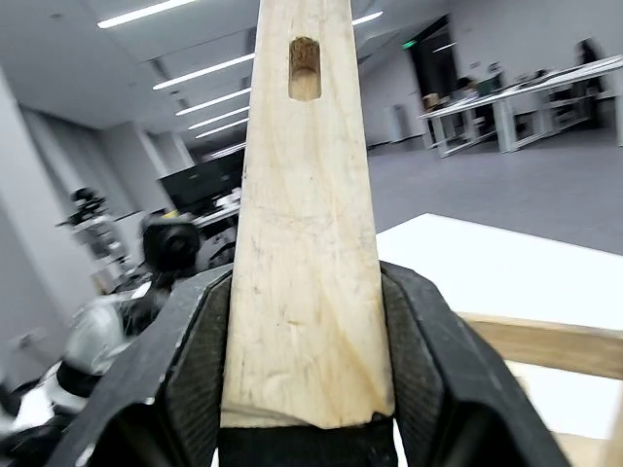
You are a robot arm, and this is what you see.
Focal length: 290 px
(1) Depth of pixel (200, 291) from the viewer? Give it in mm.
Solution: I'd say 73 millimeters.
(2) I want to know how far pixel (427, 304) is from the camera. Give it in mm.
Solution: 66 millimeters or so.
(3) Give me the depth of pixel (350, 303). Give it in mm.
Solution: The depth is 77 millimeters.
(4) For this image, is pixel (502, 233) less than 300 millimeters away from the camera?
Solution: No.
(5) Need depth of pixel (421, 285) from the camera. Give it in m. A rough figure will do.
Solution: Its depth is about 0.07 meters.
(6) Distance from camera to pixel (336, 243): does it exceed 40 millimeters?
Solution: Yes.
